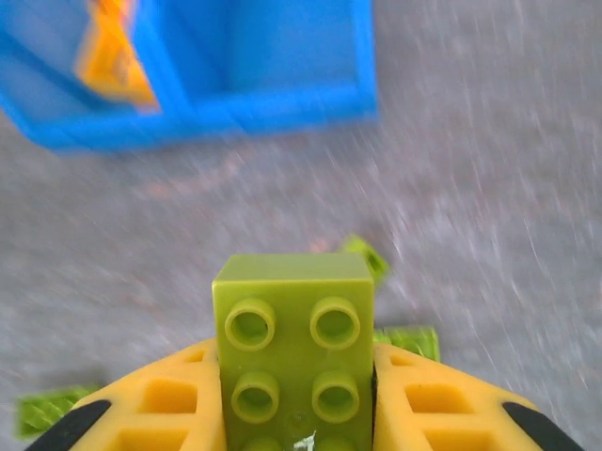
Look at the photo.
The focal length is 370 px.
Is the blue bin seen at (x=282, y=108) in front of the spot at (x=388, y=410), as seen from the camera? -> nope
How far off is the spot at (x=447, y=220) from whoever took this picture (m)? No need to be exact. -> 0.28
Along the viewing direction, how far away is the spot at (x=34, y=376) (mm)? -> 322
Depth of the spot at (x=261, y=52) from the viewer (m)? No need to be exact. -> 0.35
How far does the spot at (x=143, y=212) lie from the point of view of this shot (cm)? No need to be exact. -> 34
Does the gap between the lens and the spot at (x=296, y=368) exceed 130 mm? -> nope
